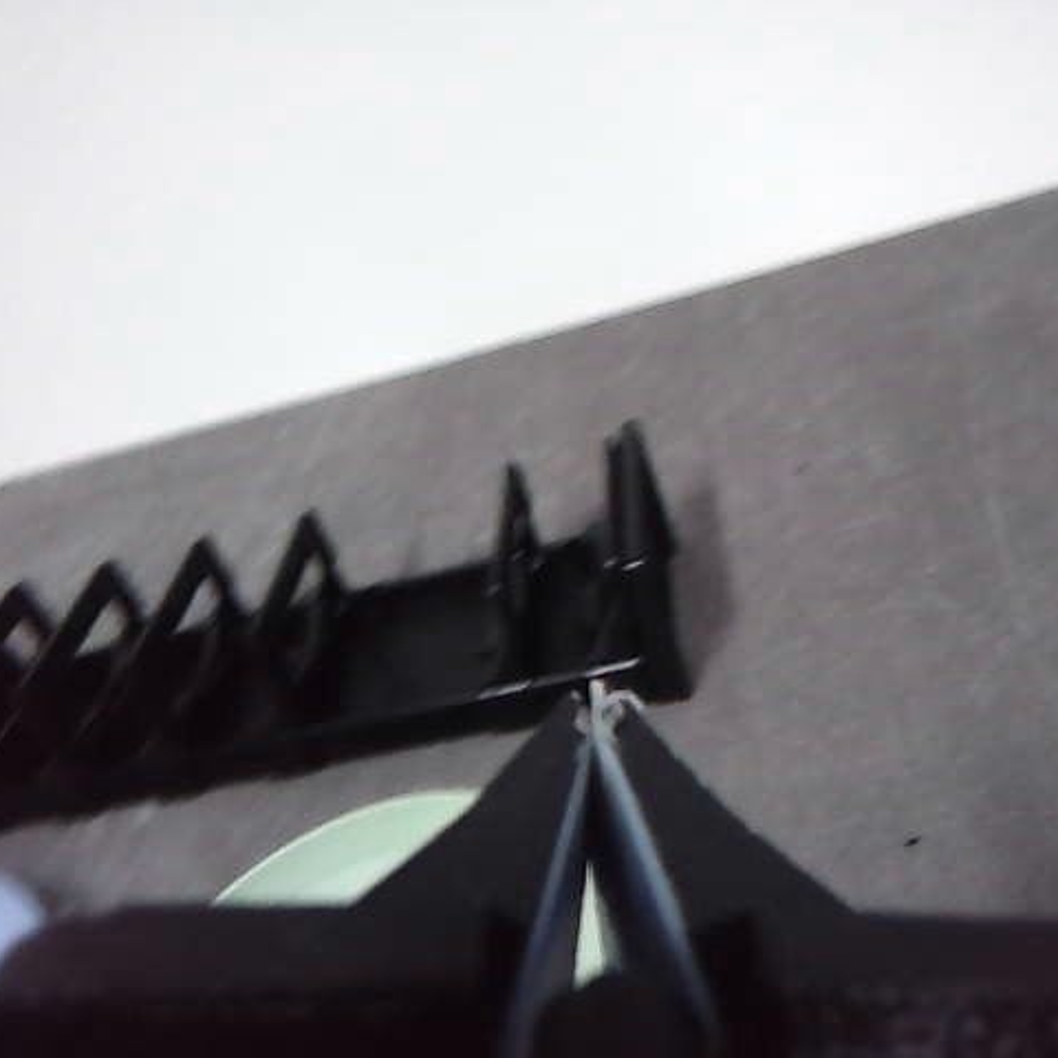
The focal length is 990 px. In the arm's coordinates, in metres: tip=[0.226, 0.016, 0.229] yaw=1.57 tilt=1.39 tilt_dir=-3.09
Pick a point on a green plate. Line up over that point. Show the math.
Green plate: at (378, 847)
Going straight down, the gripper lands: below the picture
Offset right in the picture ≈ -0.145 m
Offset up in the picture ≈ 0.177 m
Picture right, in the arm's axes = (cos(yaw), sin(yaw)) = (cos(1.57), sin(1.57)) = (0.001, 1.000)
Picture up, in the arm's axes = (-sin(yaw), cos(yaw)) = (-1.000, 0.001)
Move = offset right · picture right + offset up · picture up = -0.145 · (0.001, 1.000) + 0.177 · (-1.000, 0.001) = (-0.177, -0.145) m
Target = tip + move = (0.226, 0.016) + (-0.177, -0.145) = (0.049, -0.129) m
Length of the move = √((-0.177)² + (-0.145)²) = 0.229 m
Already lined up (within 0.02 m)? 0.229 ≥ 0.02, so no
